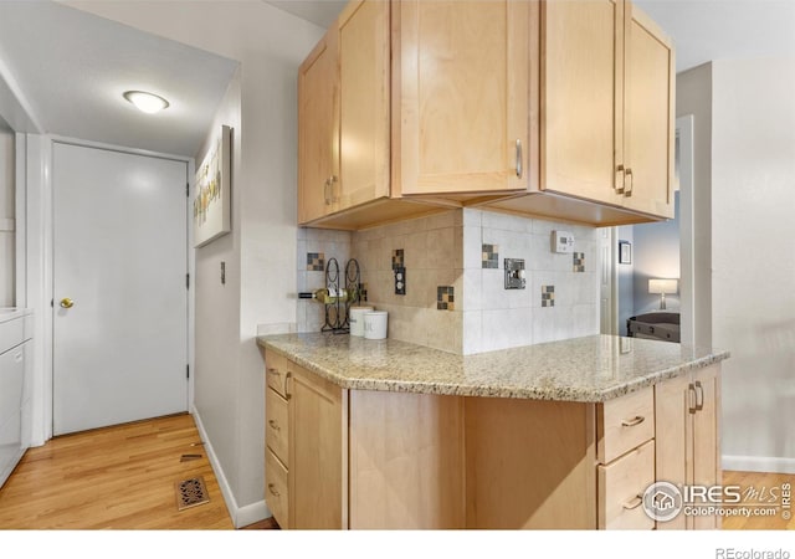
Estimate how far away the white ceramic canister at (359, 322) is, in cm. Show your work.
Opposite edges: (361, 305), (361, 336)
True span ≈ 14.3 cm
Span in pixels = 336 - 305 = 31 px
Focal length ≈ 390 px
Depth = focal length · true span / span in pixels = 390 · 14.3 / 31 = 179.9 cm
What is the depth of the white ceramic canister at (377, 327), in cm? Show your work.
Opposite edges: (376, 310), (376, 339)
True span ≈ 13.1 cm
Span in pixels = 339 - 310 = 29 px
Depth = focal length · true span / span in pixels = 390 · 13.1 / 29 = 176.2 cm
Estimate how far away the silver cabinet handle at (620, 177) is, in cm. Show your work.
Opposite edges: (619, 164), (619, 194)
True span ≈ 10.9 cm
Span in pixels = 194 - 164 = 30 px
Depth = focal length · true span / span in pixels = 390 · 10.9 / 30 = 141.7 cm
